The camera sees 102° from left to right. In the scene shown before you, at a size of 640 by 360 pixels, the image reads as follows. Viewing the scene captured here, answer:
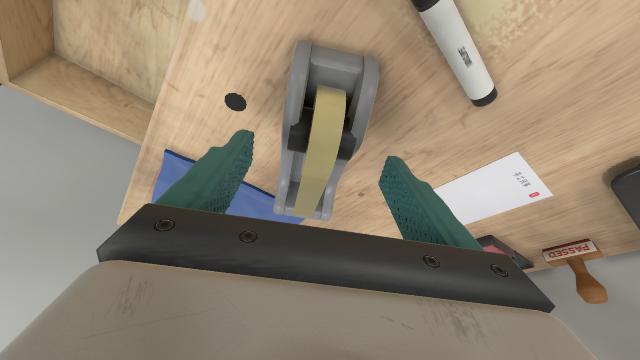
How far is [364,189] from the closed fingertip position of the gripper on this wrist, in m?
0.14

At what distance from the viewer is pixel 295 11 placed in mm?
166

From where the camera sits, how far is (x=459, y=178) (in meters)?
0.28

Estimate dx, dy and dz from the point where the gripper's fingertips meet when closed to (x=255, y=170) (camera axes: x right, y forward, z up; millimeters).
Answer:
(-72, 110, -4)

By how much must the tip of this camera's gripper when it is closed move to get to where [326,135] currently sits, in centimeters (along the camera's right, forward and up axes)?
(0.4, -2.4, 1.3)

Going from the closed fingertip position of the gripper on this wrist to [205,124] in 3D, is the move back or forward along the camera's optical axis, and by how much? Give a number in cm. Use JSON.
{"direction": "forward", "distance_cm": 6.1}

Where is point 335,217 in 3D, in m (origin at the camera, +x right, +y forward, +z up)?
(0.022, 0.364, -0.052)

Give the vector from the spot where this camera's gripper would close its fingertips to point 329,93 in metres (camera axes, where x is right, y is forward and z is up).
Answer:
(0.006, -0.016, 0.041)

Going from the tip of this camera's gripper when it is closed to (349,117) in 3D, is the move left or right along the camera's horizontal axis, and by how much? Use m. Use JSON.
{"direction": "right", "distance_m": 0.021}

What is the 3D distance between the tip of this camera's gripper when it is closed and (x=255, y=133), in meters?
0.10

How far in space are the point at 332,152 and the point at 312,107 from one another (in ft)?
0.16

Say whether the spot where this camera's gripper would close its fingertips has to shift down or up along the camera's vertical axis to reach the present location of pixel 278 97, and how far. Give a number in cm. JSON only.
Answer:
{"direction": "up", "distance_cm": 5.4}

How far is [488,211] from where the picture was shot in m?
0.33

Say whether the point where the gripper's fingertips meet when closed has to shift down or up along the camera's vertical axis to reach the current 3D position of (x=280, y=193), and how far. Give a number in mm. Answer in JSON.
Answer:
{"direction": "down", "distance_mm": 28}

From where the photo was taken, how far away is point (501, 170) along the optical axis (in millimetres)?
266

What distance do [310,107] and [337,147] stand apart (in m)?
0.05

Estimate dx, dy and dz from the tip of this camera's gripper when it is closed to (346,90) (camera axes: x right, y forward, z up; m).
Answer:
(0.019, -0.002, 0.048)

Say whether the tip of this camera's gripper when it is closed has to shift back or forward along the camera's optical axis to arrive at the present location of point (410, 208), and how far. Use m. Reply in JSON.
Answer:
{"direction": "back", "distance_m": 0.049}

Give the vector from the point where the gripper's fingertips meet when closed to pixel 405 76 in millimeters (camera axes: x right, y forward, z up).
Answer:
(64, 10, 63)

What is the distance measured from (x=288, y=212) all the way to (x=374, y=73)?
14.8 centimetres
